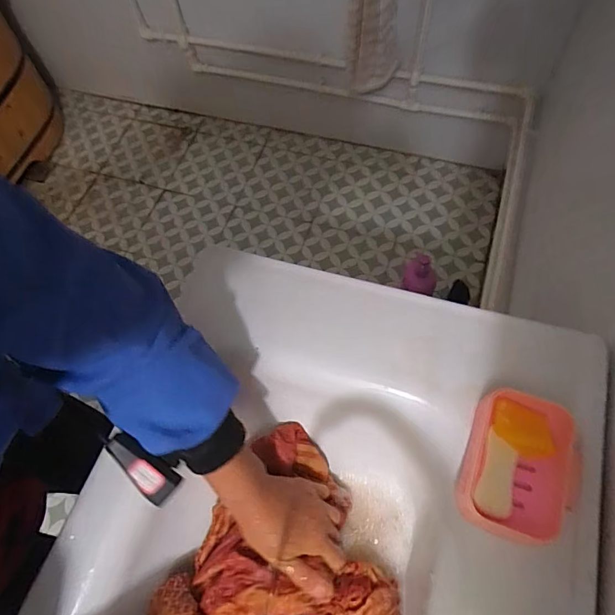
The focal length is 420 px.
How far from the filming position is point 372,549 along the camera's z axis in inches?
18.62

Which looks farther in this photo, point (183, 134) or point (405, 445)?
point (183, 134)

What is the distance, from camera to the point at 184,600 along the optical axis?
401mm

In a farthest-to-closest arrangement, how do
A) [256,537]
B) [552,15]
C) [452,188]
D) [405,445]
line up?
[452,188] → [552,15] → [405,445] → [256,537]

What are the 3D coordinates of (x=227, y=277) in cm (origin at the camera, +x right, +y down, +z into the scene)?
(-9.6, -3.6, 50.5)

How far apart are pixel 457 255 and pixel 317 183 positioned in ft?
1.79

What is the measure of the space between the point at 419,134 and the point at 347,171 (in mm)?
274

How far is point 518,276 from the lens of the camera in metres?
1.36

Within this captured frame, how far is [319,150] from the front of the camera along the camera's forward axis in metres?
1.56

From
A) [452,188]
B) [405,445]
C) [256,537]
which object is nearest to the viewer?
[256,537]

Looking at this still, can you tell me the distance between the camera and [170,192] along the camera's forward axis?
58.23 inches

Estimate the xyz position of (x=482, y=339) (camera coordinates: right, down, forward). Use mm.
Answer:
(180, 33, 432)

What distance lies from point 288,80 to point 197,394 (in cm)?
129.7

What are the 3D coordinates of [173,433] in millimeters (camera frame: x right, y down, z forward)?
(-106, 100, 332)

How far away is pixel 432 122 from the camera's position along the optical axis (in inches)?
53.95

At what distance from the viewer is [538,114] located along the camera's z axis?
1237 millimetres

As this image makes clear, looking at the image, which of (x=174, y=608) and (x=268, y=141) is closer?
(x=174, y=608)

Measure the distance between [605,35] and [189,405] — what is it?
145.8cm

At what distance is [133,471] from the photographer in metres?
0.35

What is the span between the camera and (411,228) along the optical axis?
1.42m

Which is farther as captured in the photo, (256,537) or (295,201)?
(295,201)

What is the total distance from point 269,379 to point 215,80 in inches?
49.63

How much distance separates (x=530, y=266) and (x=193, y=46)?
1262 millimetres
